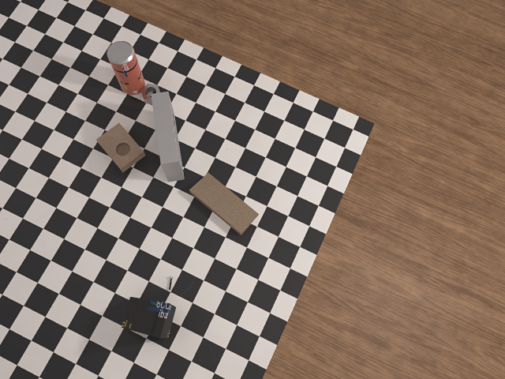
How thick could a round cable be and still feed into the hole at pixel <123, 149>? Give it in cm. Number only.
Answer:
3.0
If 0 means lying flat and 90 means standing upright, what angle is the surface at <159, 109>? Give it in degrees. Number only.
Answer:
0
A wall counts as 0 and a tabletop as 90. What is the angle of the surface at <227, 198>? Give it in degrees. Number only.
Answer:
71
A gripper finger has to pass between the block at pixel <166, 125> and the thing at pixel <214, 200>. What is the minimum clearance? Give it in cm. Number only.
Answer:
2.9
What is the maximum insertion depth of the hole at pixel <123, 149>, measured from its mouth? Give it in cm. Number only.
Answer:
1.2
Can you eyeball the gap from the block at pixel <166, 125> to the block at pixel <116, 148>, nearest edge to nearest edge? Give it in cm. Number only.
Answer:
3.9
